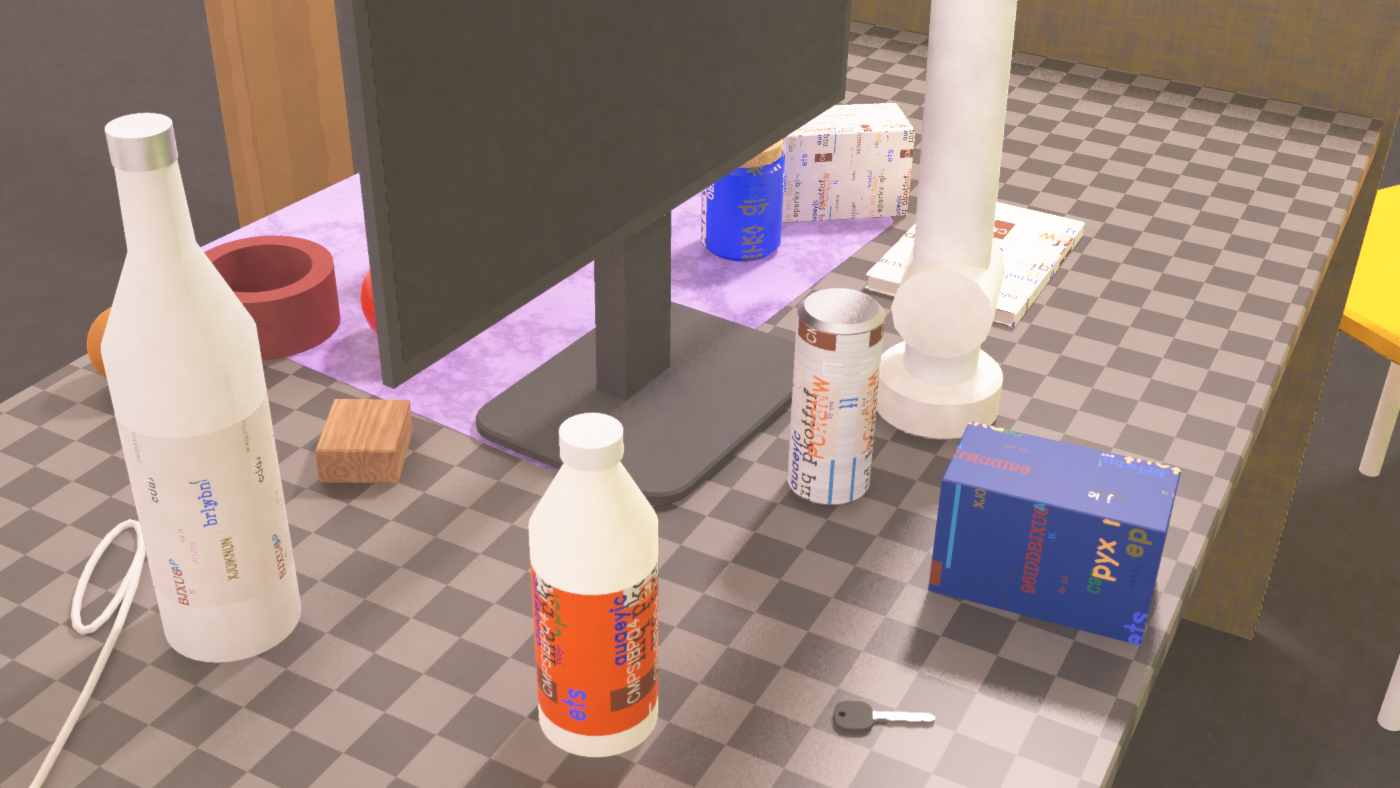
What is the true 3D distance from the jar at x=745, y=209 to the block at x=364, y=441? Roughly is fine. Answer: Estimated: 39 centimeters.
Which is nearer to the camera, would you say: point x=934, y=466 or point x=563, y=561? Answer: The nearer one is point x=563, y=561.
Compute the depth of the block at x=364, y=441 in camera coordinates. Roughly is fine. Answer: I'd say 98 centimeters.
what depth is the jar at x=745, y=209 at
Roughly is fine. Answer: Maybe 122 centimeters.
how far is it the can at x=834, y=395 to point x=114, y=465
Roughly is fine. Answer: Estimated: 47 centimeters.
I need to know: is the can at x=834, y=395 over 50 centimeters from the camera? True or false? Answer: true
